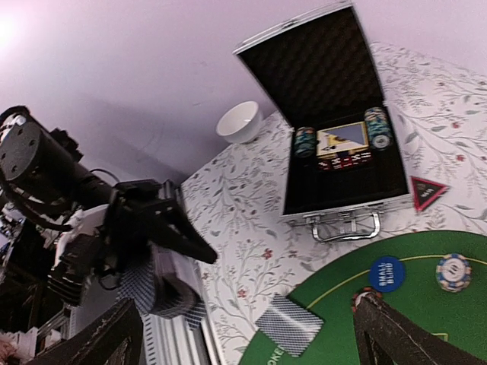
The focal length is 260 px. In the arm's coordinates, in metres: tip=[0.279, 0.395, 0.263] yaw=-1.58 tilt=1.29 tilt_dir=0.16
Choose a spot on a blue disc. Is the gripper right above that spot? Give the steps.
Blue disc: pixel (388, 270)
Spot straight below the gripper: (356, 352)
Error right in the picture ≈ 0.063 m
Error up in the picture ≈ 0.091 m
Picture right, in the arm's axes = (cos(yaw), sin(yaw)) = (cos(-1.58), sin(-1.58)) = (-0.009, -1.000)
Picture up, in the arm's axes = (-sin(yaw), cos(yaw)) = (1.000, -0.009)
Move = error right × picture right + error up × picture up = 0.063 × (-0.009, -1.000) + 0.091 × (1.000, -0.009) = (0.090, -0.064) m
New position = tip + move = (0.279, 0.395) + (0.090, -0.064) = (0.369, 0.331) m
Length of the move = √(0.090² + (-0.064)²) = 0.110 m
Lined up (within 0.02 m)? 0.110 ≥ 0.02, so no
